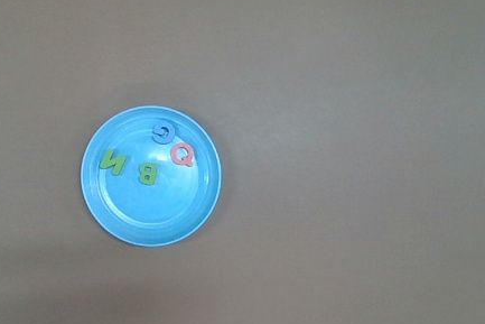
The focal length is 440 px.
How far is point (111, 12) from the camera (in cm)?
62.2
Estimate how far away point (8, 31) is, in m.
0.624
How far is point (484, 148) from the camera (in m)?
0.633
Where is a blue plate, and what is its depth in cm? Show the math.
Position in the image: (151, 174)
Opposite edges: (101, 126), (200, 224)
Span in pixels = √((200 - 101)² + (224 - 126)²) = 139 px
Actual span ≈ 19.7 cm
Depth = focal length × actual span / span in pixels = 440 × 19.7 / 139 = 62.4 cm
